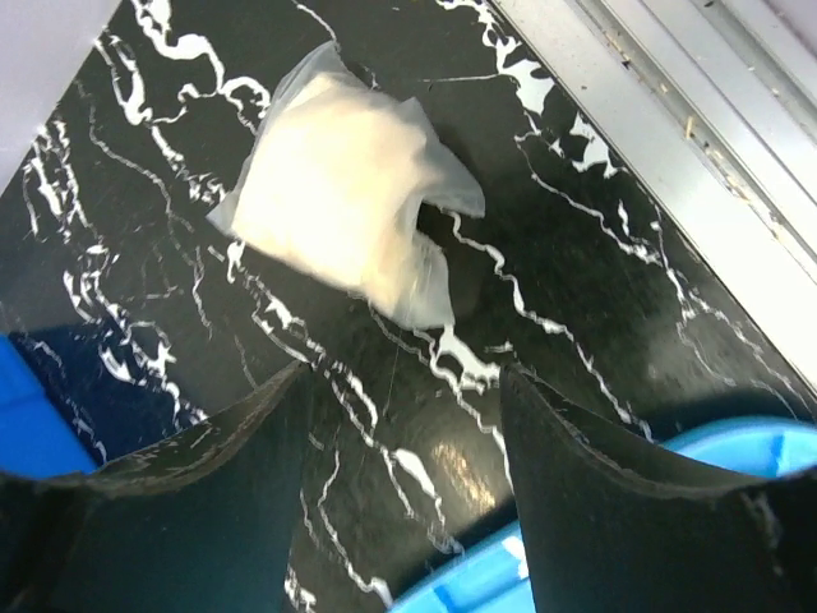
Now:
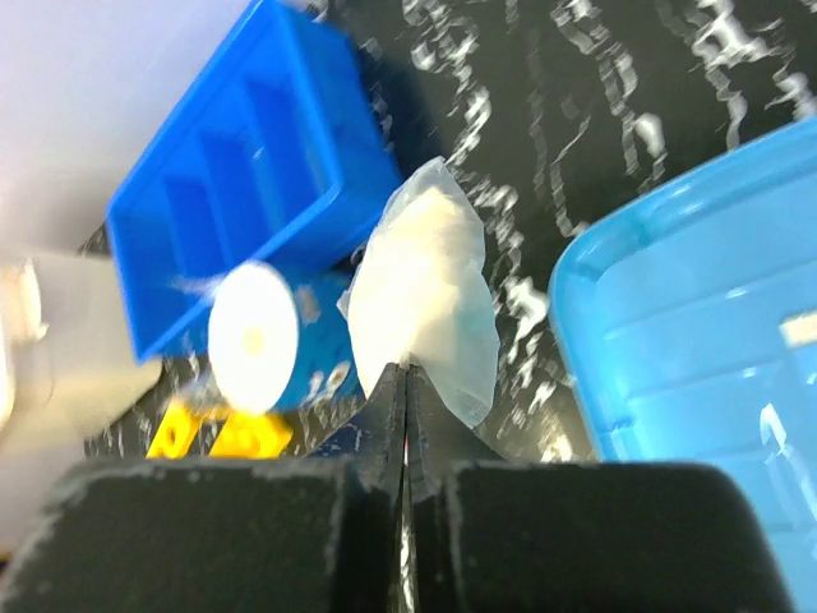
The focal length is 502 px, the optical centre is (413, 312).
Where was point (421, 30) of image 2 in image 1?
[102, 330]
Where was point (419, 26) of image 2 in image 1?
[97, 325]
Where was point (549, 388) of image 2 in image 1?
out of view
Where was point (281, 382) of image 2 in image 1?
out of view
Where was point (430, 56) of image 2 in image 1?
[125, 365]
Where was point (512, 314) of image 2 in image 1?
out of view
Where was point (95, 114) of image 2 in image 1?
out of view
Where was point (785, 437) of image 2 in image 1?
out of view
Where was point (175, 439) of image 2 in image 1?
out of view
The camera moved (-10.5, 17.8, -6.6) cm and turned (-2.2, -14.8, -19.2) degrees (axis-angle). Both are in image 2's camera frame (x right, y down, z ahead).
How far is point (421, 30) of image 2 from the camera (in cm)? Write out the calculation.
Match in image 1: (102, 330)
Lens distortion: small
Corrected for the turn = (102, 330) rotated by (2.2, 14.8, 19.2) degrees = (270, 238)
Shift in y = 238 - 30 = 208 px
Pixels from centre = 238 - 312 = -74 px
Depth = (focal length * move down - pixels from centre * move ahead) / shift = (502 * 17.8 - (-74) * (-6.6)) / 208 = (8935.6 - 488.4) / 208 = 8447.2 / 208 = 40.6 cm
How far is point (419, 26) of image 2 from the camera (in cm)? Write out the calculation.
Match in image 1: (97, 325)
Lens distortion: small
Corrected for the turn = (97, 325) rotated by (2.2, 14.8, 19.2) degrees = (267, 232)
Shift in y = 232 - 26 = 206 px
Pixels from centre = 232 - 312 = -80 px
Depth = (focal length * move down - pixels from centre * move ahead) / shift = (502 * 17.8 - (-80) * (-6.6)) / 206 = (8935.6 - 528) / 206 = 8407.6 / 206 = 40.8 cm
